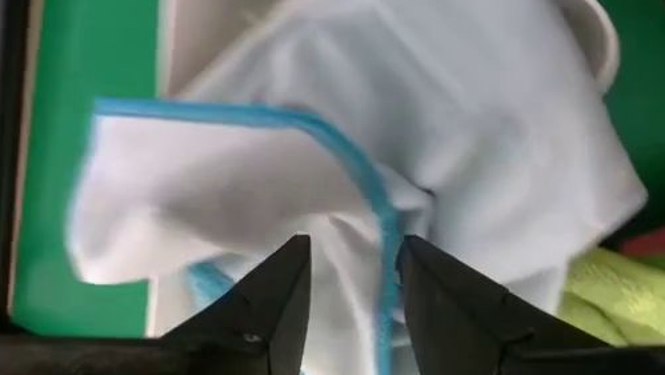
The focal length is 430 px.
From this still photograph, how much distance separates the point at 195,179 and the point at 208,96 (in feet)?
0.095

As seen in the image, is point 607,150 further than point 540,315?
Yes

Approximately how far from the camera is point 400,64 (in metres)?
0.143

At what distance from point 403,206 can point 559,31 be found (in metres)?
0.068

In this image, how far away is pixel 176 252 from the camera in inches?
5.94

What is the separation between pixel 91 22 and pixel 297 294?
0.225 m

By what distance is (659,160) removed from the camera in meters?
0.196

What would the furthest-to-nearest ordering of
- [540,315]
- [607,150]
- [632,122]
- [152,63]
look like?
[152,63] > [632,122] > [607,150] > [540,315]

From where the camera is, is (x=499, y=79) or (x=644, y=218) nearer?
(x=499, y=79)

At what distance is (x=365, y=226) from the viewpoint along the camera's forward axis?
0.142 m

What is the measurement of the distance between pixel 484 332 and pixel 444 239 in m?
0.077

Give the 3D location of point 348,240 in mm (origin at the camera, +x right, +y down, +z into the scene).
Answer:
(5, 17, 142)

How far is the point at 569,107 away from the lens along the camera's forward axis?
12.9 centimetres

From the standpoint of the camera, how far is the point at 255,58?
0.480 feet

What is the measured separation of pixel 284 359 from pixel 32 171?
0.276 m

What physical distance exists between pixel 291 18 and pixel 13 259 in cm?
28.7

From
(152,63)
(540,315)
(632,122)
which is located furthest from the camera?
(152,63)

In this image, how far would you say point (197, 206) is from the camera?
14.7 centimetres

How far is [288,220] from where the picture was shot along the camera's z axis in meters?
0.146

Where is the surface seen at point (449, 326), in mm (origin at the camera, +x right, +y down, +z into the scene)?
(22, 26, 83)

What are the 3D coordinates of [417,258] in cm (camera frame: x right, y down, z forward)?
(1.9, 1.6, 10.1)

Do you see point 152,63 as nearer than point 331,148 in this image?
No

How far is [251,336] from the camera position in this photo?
0.198 ft
